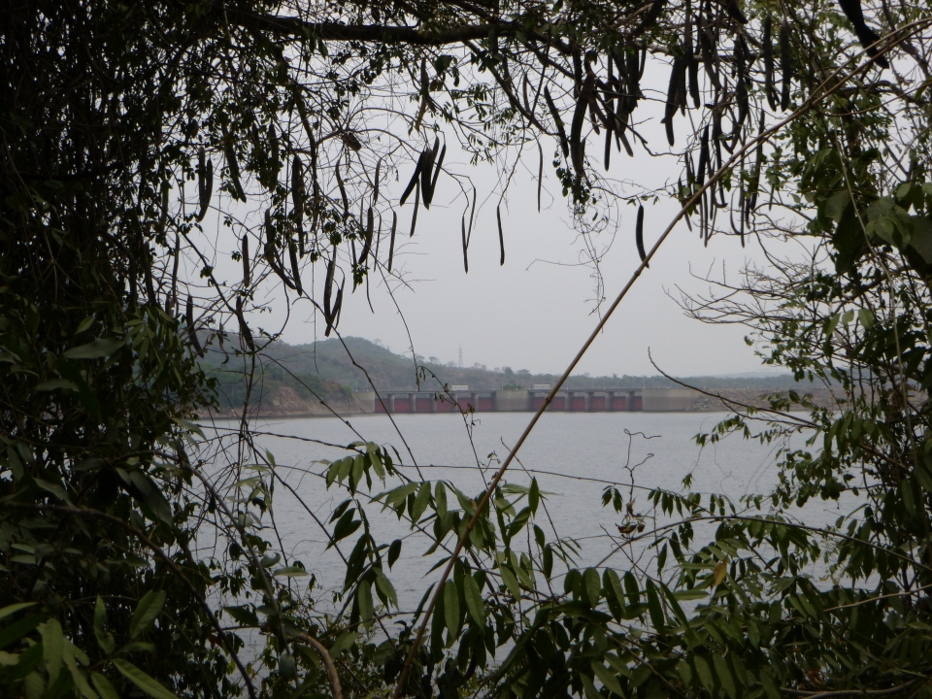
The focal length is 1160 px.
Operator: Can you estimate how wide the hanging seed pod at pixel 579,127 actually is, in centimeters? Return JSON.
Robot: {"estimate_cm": 2.3}
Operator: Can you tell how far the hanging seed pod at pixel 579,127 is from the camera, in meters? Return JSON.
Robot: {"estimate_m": 2.228}
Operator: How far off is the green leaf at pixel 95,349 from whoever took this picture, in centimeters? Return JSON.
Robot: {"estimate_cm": 145.7}
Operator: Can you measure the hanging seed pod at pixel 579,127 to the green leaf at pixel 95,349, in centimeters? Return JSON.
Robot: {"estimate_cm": 111.6}
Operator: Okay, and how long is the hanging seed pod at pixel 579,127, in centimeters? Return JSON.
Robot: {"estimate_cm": 20.0}
